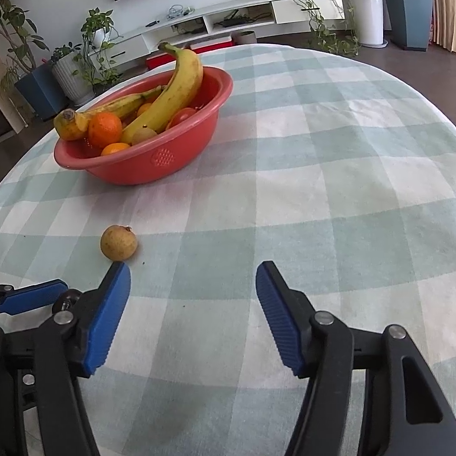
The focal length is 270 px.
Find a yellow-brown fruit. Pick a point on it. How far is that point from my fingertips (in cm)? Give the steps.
Where the fingertips would meet: at (193, 271), depth ≈ 12.9 cm
Yellow-brown fruit: at (118, 242), depth ≈ 18.3 cm
Forward = object depth - fingertip depth = 18.3 - 12.9 = 5.4 cm
Right of the fingertips ≈ -5.3 cm
Down from the fingertips ≈ -0.5 cm
Straight-line distance = √(forward² + right² + down²) = √(5.4² + (-5.3)² + (-0.5)²) = 7.6 cm
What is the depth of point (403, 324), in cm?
9.7
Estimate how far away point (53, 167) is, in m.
0.350
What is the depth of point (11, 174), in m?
0.415
